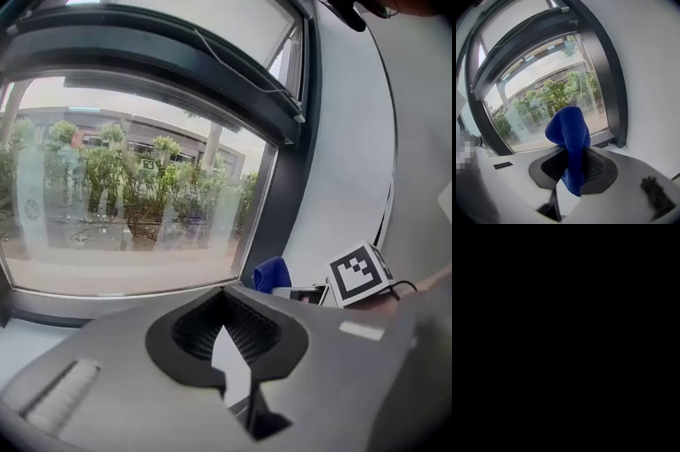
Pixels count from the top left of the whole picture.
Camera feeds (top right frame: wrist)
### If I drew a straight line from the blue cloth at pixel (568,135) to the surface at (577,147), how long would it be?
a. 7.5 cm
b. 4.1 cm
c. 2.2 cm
c

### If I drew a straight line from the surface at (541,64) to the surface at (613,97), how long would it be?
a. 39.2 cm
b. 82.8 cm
a

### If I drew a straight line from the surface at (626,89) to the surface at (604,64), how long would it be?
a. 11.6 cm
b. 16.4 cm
a

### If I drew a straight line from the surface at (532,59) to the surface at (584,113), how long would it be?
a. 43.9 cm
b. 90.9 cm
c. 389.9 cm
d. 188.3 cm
a

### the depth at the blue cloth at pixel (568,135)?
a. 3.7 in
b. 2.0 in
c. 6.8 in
a

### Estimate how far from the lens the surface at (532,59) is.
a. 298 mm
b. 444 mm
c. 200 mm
a

